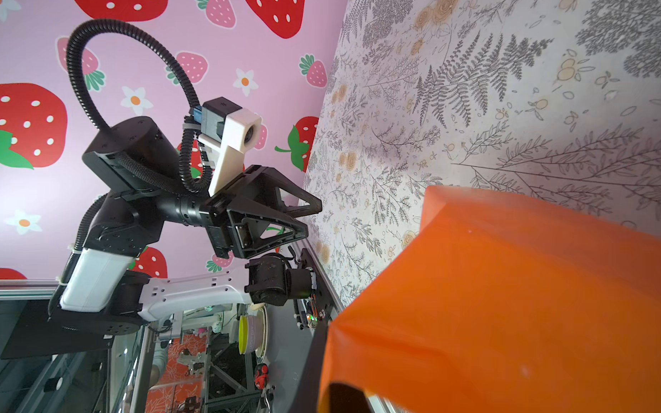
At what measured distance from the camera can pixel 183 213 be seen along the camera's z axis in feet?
0.93

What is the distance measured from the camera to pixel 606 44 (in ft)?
0.57

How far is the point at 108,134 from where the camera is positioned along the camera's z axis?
0.791 ft

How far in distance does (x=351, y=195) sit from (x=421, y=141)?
180 millimetres

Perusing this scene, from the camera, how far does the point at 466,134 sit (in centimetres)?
26.9

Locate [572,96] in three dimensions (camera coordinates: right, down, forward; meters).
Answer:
(0.193, -0.082, 0.189)

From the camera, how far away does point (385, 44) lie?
0.43 meters

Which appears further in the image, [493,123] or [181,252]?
[181,252]

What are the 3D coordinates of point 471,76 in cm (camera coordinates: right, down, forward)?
(16.1, -14.0, 27.1)

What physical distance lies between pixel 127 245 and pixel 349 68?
51.6 centimetres

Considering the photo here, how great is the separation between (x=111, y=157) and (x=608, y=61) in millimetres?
420

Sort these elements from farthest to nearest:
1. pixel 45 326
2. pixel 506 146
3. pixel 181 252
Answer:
pixel 181 252, pixel 45 326, pixel 506 146

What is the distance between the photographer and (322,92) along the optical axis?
724 millimetres

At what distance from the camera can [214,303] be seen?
469 mm

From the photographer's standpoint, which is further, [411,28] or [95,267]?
[411,28]

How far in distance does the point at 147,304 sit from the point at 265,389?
492 mm

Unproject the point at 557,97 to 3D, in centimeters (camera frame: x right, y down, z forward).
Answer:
(18.9, -8.6, 19.8)

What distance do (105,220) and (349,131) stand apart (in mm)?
415

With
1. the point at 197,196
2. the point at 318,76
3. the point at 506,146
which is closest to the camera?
the point at 506,146

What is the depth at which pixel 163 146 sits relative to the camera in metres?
0.25

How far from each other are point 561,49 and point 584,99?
1.95 inches

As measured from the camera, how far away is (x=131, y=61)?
0.54m
